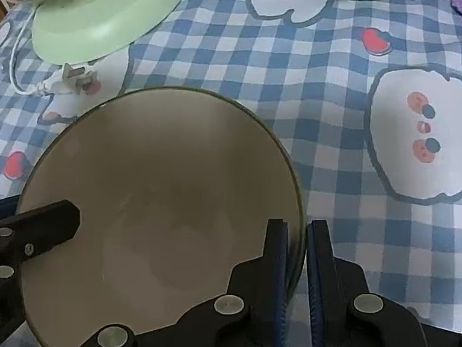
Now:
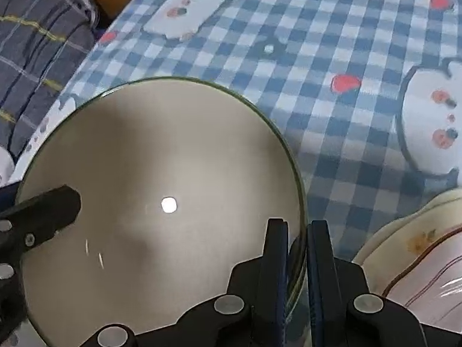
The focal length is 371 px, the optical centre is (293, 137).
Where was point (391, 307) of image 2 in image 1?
on the gripper
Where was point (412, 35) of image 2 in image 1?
hidden
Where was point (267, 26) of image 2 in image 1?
out of view
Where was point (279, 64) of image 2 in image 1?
hidden
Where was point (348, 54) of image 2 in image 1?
hidden
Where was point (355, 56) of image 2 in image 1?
hidden
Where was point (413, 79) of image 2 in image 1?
out of view
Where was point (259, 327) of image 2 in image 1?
on the gripper
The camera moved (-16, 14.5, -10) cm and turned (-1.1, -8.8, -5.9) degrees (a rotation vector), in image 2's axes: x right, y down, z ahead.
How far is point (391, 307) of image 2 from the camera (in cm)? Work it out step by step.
In image 1: it moves with the camera, so can't triangulate
Estimated depth ≈ 7.5 cm
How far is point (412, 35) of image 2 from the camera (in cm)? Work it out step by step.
In image 1: hidden, so can't triangulate
Estimated depth ≈ 29.9 cm
